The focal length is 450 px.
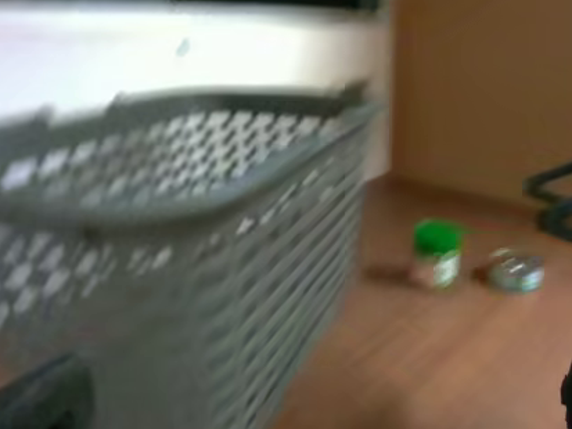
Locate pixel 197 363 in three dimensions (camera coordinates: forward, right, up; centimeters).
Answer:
(30.7, -5.8, -9.9)

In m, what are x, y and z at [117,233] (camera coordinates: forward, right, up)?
(0.250, -0.088, -0.010)

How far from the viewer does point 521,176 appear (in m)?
0.92

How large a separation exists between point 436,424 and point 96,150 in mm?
457

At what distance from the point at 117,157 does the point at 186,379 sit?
0.32 m

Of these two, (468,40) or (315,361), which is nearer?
(315,361)

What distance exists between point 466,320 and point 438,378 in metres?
0.12

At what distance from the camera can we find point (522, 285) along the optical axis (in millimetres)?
618

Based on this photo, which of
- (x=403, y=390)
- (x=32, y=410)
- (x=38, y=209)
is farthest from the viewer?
(x=403, y=390)

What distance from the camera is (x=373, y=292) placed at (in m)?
0.65

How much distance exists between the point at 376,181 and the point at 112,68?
2.228ft

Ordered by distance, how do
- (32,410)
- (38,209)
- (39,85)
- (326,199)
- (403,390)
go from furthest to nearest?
(39,85) → (403,390) → (326,199) → (38,209) → (32,410)

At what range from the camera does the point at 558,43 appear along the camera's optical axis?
2.587ft

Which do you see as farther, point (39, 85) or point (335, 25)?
point (335, 25)

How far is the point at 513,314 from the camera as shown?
0.58 meters

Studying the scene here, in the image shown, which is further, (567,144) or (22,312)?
(567,144)

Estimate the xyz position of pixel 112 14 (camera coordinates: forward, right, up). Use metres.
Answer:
(0.624, -0.225, 0.263)

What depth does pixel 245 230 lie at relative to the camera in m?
0.29

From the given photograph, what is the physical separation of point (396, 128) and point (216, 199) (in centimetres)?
96.7

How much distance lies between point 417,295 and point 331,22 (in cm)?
57.8

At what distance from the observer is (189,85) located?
728 mm

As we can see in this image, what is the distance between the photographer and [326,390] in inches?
18.89

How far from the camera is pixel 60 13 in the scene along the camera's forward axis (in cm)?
58.6
